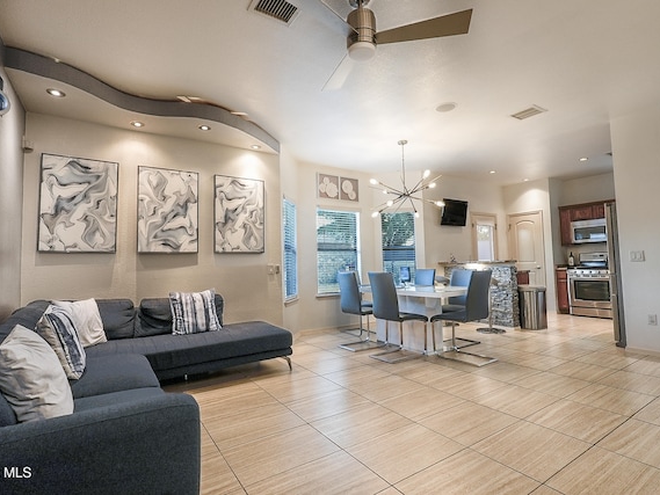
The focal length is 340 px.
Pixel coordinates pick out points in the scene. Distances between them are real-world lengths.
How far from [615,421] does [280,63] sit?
374 cm

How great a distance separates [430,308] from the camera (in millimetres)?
4226

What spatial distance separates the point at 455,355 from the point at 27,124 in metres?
5.27

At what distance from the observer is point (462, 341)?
4925mm

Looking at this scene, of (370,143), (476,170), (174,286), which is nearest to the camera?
(174,286)

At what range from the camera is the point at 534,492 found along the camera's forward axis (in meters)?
1.67

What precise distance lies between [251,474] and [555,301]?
756 cm

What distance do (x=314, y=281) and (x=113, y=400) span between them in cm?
412

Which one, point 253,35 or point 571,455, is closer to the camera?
point 571,455

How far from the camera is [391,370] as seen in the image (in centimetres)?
367

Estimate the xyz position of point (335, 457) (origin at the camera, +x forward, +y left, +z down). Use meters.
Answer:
(2.01, -0.03, 1.25)

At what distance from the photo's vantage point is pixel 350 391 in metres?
3.08

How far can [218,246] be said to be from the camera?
4226mm

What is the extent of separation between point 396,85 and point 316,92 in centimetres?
80

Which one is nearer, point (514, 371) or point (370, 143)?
point (514, 371)

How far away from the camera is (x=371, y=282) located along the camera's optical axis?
4369mm

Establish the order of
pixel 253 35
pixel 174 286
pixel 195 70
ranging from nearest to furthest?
pixel 253 35
pixel 195 70
pixel 174 286

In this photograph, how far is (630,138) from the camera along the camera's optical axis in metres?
4.20

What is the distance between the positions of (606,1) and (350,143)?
3079 mm

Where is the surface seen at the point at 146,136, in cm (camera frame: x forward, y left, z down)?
(391, 216, -131)

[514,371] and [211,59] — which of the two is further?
[514,371]

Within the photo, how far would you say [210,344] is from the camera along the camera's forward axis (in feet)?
10.5

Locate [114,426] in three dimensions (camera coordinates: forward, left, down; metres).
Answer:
(1.19, 0.77, 0.64)
